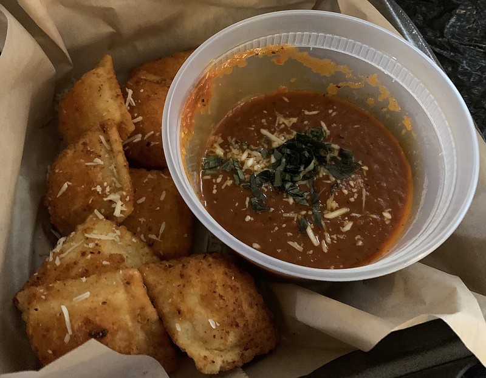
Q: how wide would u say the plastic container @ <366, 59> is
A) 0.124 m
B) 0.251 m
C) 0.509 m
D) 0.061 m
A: A) 0.124 m
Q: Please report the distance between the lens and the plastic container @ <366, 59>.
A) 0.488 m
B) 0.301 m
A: B) 0.301 m
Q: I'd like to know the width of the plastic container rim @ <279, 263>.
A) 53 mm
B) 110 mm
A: B) 110 mm
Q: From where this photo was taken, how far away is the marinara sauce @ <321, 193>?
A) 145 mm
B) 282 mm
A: B) 282 mm
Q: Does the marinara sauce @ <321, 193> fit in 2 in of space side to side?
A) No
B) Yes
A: A) No
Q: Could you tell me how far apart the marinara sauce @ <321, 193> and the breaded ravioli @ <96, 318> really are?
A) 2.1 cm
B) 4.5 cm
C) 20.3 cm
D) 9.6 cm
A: D) 9.6 cm
